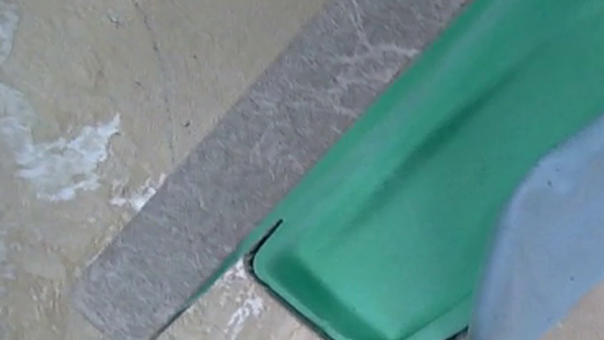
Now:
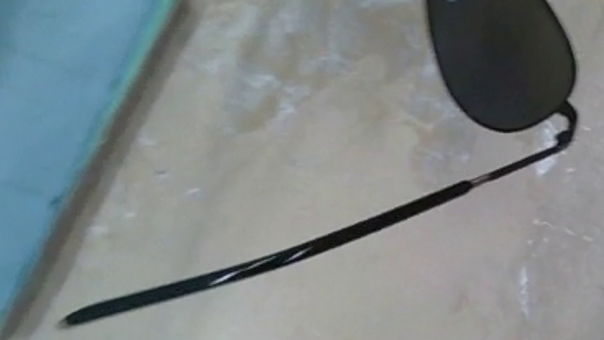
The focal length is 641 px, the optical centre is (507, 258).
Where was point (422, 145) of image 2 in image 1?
out of view
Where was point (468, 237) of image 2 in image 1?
out of view
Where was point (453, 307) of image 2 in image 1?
out of view
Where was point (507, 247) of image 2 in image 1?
out of view
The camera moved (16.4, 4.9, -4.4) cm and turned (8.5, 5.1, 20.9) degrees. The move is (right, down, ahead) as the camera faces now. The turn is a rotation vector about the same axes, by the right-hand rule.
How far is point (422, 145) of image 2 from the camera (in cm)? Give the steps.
In image 1: out of view, so can't triangulate
Depth by eye ≈ 29.1 cm
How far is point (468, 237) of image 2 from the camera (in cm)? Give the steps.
In image 1: out of view, so can't triangulate
Depth by eye ≈ 30.1 cm
